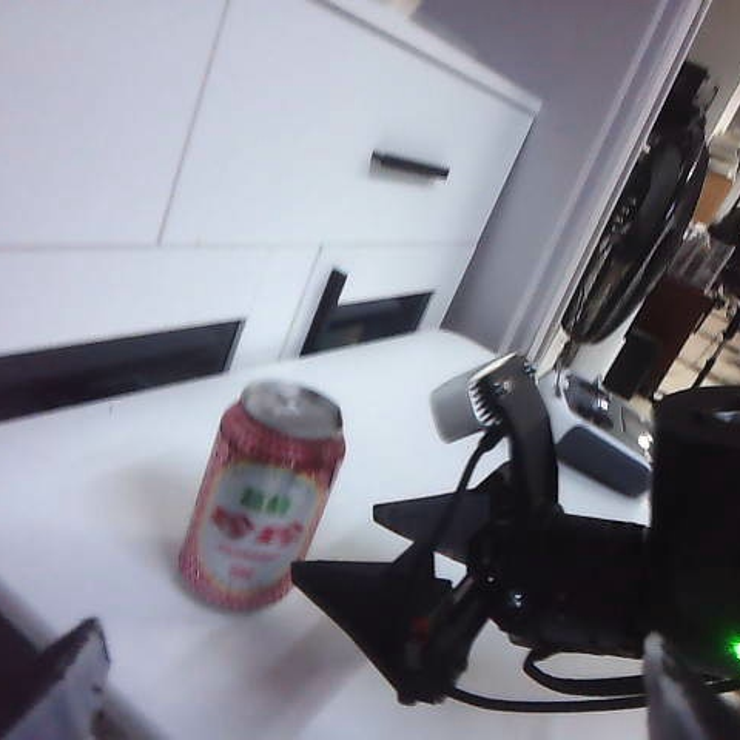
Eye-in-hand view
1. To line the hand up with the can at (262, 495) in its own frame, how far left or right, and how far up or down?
left 7.8 centimeters and down 13.5 centimeters
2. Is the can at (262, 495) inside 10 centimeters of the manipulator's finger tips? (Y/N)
N
